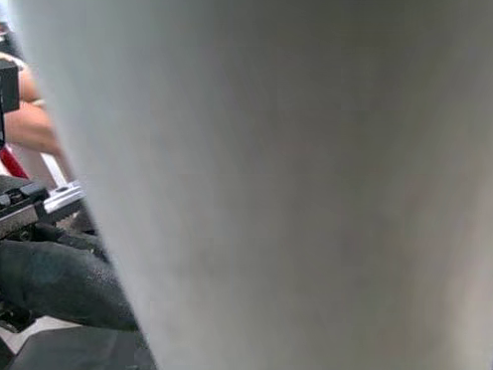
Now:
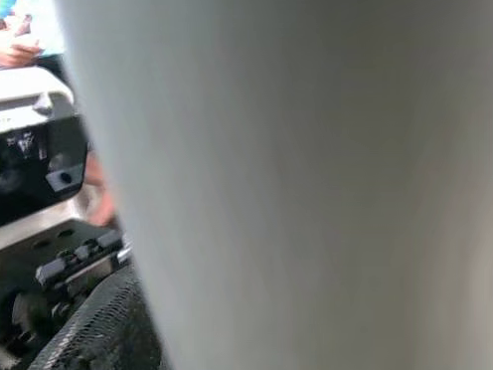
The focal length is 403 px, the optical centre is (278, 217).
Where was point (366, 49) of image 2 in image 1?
out of view
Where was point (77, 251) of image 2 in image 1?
out of view
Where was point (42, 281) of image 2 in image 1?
out of view
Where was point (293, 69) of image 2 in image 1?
out of view
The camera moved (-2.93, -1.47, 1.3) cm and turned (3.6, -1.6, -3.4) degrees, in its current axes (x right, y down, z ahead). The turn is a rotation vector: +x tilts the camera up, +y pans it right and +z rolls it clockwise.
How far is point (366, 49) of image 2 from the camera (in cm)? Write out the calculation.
Match in image 1: out of view, so can't triangulate
Estimated depth ≈ 4.5 cm
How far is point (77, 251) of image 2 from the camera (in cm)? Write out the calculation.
Match in image 1: out of view, so can't triangulate
Estimated depth ≈ 13.2 cm
